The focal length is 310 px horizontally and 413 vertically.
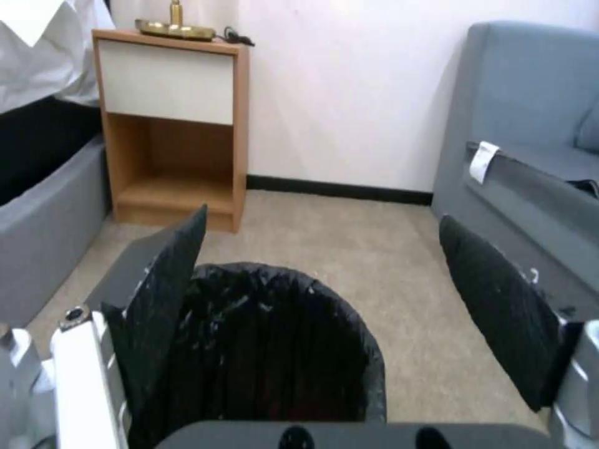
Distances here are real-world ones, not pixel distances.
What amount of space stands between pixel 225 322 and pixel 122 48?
28.38 inches

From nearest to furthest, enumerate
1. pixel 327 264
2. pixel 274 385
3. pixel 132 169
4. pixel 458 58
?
pixel 274 385, pixel 327 264, pixel 132 169, pixel 458 58

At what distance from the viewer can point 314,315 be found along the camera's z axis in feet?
1.29

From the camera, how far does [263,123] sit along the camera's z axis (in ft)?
4.03

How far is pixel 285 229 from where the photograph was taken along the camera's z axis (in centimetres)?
107.2

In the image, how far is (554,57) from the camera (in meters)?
1.04

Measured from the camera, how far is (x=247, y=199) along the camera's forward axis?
121.8 cm

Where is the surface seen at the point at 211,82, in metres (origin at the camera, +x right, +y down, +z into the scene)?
(-0.254, -0.301, 0.867)

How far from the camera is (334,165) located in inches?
51.14

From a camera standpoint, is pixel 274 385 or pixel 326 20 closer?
pixel 274 385

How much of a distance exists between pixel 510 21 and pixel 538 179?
21.60 inches

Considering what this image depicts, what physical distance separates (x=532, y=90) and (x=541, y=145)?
0.500 feet

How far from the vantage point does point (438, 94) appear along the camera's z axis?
4.004 feet

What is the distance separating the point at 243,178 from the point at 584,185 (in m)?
0.95

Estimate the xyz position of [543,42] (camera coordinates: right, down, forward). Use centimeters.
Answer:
(82.7, -46.4, 103.8)

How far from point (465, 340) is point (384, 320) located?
7.82 inches

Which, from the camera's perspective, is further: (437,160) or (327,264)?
(437,160)

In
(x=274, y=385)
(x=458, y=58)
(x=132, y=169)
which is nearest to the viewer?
(x=274, y=385)

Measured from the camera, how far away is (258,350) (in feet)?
1.43

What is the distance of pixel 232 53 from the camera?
0.85 meters

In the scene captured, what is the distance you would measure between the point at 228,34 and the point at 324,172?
542 mm

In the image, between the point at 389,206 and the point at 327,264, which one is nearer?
the point at 327,264

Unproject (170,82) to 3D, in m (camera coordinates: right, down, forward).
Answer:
(-0.368, -0.298, 0.857)
